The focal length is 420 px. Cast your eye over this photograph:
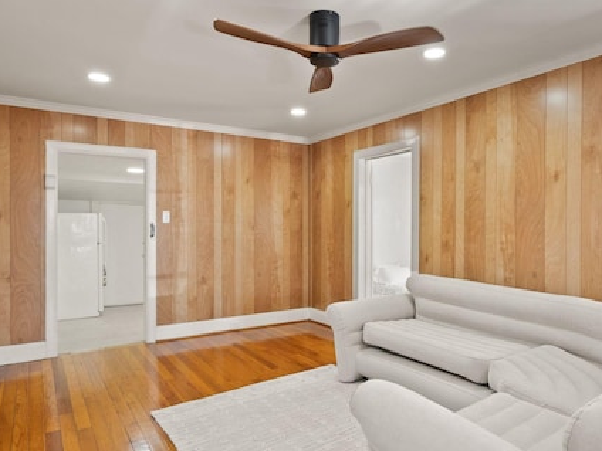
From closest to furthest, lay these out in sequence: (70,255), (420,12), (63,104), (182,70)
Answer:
(420,12) < (182,70) < (63,104) < (70,255)

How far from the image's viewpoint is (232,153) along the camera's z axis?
5339 mm

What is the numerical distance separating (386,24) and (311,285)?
3909 mm

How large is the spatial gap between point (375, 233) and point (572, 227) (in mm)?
2650

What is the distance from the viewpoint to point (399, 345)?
2.94 m

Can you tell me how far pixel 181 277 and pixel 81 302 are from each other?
7.86ft

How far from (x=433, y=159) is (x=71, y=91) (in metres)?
3.40

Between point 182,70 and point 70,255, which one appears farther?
point 70,255

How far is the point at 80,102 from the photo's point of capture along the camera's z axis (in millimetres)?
4398

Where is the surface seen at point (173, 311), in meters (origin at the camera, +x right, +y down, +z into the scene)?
(-1.44, 0.99, 4.97)

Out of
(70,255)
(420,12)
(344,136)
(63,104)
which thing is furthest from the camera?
(70,255)

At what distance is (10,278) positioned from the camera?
426 cm

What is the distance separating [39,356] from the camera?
4313 millimetres

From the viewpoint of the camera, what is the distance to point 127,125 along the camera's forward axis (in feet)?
15.6

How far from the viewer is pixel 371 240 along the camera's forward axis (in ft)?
16.3

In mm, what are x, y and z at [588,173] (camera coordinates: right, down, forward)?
(2005, -361, 2792)

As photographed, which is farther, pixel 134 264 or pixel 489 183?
pixel 134 264

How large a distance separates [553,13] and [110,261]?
724 centimetres

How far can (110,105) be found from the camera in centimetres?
446

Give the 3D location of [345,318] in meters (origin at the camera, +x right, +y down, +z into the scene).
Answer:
(0.37, 0.74, 3.33)

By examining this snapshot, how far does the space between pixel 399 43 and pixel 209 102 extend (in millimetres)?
2478

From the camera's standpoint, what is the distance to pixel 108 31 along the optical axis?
280 centimetres

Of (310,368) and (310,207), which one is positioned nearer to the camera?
(310,368)
